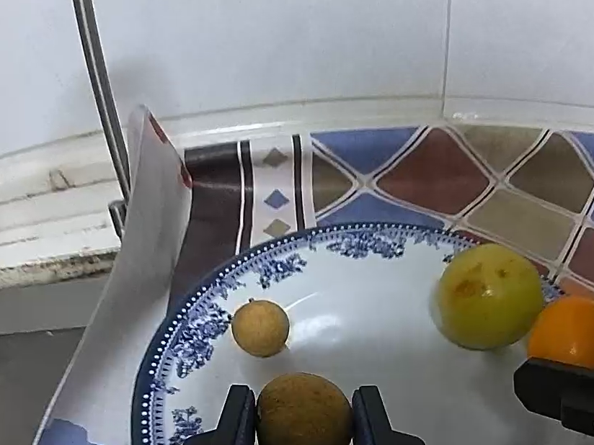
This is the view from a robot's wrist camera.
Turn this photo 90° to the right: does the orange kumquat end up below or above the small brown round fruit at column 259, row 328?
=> below
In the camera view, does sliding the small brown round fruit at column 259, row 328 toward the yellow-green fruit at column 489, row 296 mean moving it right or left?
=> right
